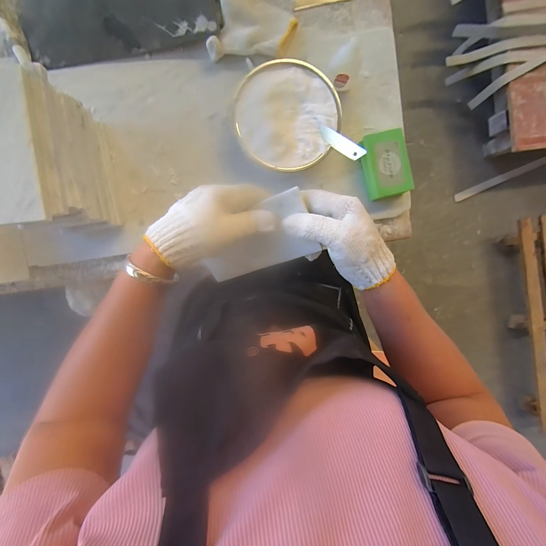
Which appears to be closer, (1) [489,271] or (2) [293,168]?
(2) [293,168]

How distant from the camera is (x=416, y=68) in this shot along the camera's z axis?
1.04 m

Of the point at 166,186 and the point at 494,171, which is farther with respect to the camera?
the point at 494,171

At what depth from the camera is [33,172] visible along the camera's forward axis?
26.2 cm

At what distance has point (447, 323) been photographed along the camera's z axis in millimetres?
1458

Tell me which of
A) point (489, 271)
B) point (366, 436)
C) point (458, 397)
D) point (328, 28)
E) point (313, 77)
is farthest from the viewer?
point (489, 271)

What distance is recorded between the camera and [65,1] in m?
0.35

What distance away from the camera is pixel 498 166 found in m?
1.16

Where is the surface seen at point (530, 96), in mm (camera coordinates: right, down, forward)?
(1005, -689, 997)

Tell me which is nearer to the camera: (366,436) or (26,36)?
(366,436)

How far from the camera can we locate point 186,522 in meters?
0.14

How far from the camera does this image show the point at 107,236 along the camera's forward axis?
0.39m

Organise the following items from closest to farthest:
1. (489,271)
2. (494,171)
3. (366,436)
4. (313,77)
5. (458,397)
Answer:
(366,436) → (458,397) → (313,77) → (494,171) → (489,271)

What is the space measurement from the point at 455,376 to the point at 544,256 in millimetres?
1539

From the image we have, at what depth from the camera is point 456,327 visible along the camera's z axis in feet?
4.71

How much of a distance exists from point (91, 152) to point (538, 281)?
1.87 metres

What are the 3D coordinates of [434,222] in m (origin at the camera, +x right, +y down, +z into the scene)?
(0.840, -0.263, 1.329)

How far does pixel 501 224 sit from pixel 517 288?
354mm

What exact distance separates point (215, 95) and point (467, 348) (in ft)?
5.92

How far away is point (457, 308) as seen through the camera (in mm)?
1427

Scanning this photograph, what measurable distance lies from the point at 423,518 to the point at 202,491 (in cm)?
13.0

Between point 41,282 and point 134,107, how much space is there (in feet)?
1.01

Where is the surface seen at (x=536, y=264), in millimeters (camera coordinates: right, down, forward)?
(1320, -41, 1280)
